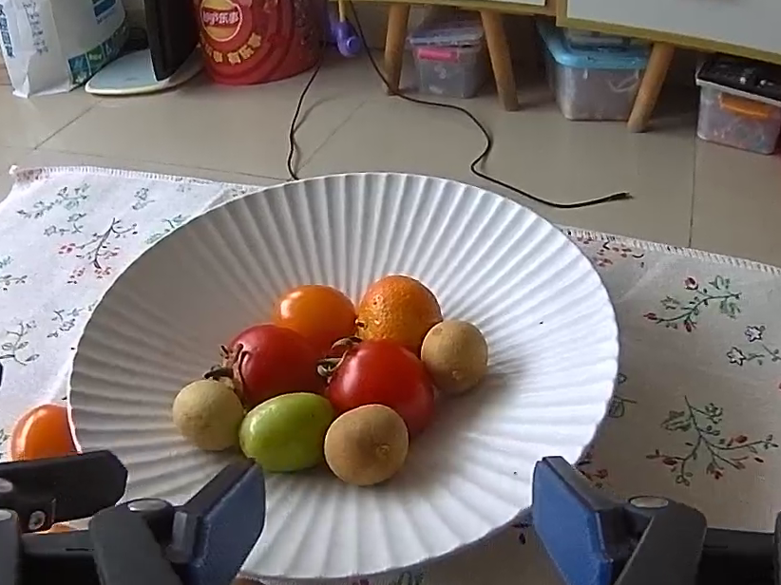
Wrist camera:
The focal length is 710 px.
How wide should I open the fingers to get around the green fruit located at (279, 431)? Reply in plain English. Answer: The physical width of the green fruit located at (279, 431) comes out to 0.029 m.
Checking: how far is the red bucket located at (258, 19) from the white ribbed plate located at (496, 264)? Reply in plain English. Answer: The distance from the red bucket located at (258, 19) to the white ribbed plate located at (496, 264) is 1.105 m.
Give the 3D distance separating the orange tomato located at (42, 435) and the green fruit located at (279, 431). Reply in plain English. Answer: The Euclidean distance from the orange tomato located at (42, 435) to the green fruit located at (279, 431) measures 0.101 m.
